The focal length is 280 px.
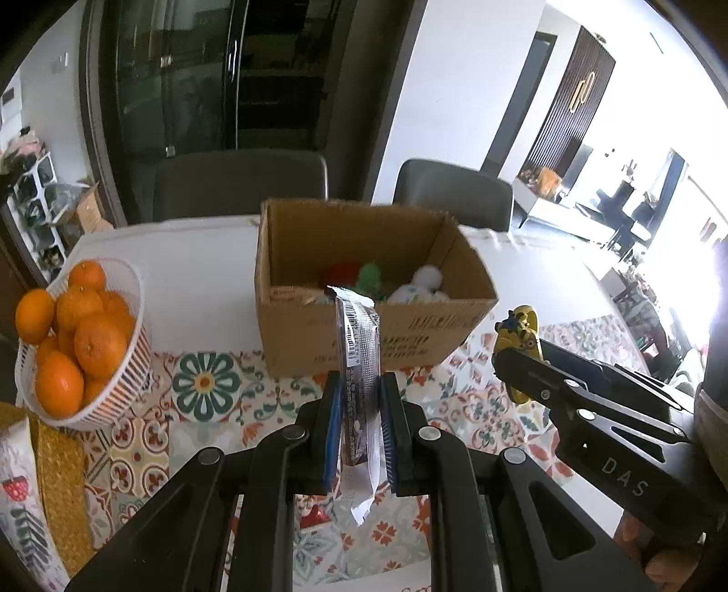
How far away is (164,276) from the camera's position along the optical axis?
37.6 centimetres

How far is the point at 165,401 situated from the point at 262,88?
10.113ft

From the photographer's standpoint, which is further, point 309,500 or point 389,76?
point 389,76

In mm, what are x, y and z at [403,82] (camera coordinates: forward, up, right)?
(930, 1009, 191)

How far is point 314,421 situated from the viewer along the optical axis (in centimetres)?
8.7

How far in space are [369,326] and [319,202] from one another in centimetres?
22.7

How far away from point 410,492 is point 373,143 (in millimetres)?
1445

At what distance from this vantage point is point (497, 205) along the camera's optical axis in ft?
2.19

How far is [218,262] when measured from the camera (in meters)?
0.41

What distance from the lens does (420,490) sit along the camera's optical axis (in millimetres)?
65

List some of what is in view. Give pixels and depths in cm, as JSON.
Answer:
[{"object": "silver-and-brown snack packet", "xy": [360, 350], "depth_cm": 11.1}, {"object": "open cardboard box", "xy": [416, 332], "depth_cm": 27.6}]

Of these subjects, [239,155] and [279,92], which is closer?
[239,155]

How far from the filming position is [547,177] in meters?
2.00

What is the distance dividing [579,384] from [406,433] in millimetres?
85

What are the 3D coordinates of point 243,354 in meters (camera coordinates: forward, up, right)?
(0.333, -0.056, -0.149)

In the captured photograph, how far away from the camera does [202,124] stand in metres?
0.97

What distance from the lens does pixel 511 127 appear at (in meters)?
2.18

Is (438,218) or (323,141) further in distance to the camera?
(323,141)
